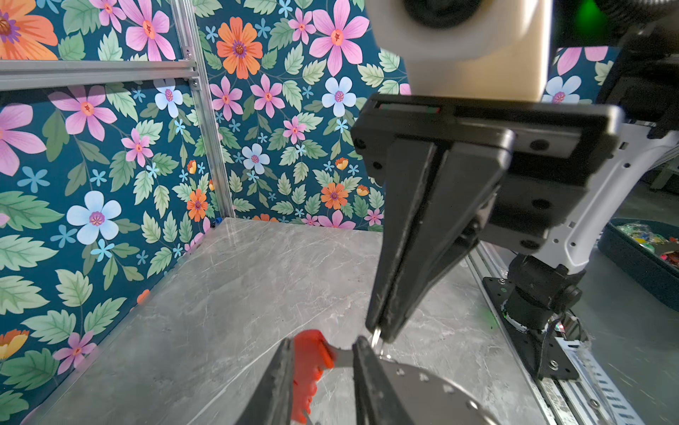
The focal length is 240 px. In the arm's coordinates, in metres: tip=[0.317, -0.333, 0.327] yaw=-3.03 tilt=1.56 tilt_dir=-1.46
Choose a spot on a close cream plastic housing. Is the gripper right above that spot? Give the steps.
Close cream plastic housing: at (458, 48)
Where the gripper would land: below the image
Offset right in the image ≈ 0.039 m
Offset up in the image ≈ 0.012 m
Image right, in the arm's axes = (cos(yaw), sin(yaw)) = (cos(-3.03), sin(-3.03)) = (-0.994, -0.111)
Image up, in the arm's axes = (-sin(yaw), cos(yaw)) = (0.111, -0.994)
Move = offset right × image right + offset up × image up = 0.039 × (-0.994, -0.111) + 0.012 × (0.111, -0.994) = (-0.037, -0.016) m
Goal = tip + move = (0.317, -0.333) + (-0.037, -0.016) = (0.280, -0.349) m
Distance to move = √((-0.037)² + (-0.016)²) = 0.040 m
Lined up (within 0.02 m)? 0.040 ≥ 0.02, so no
